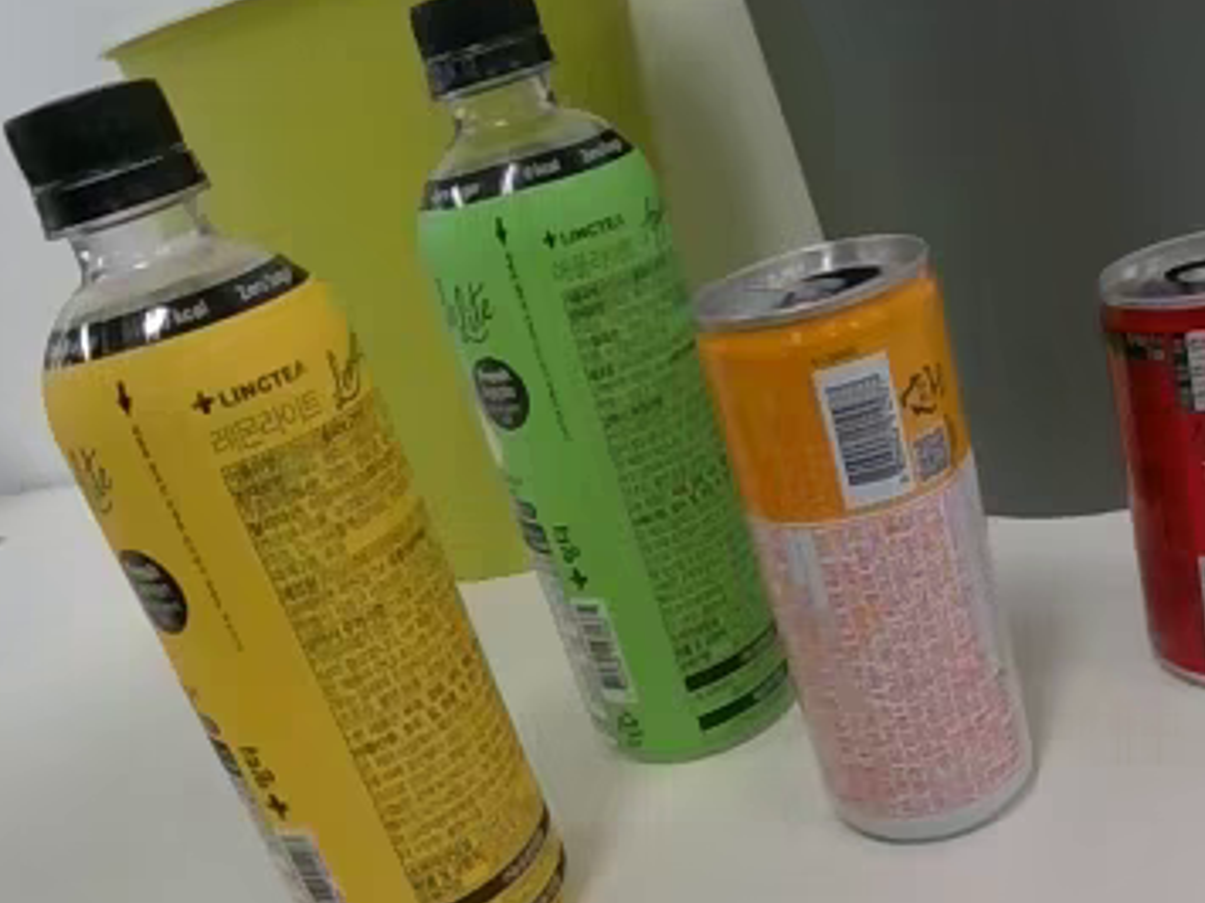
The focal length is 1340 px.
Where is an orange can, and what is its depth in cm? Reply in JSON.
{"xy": [867, 531], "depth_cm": 27.9}
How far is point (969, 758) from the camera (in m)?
0.307
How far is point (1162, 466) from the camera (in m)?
0.317
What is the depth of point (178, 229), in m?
0.253
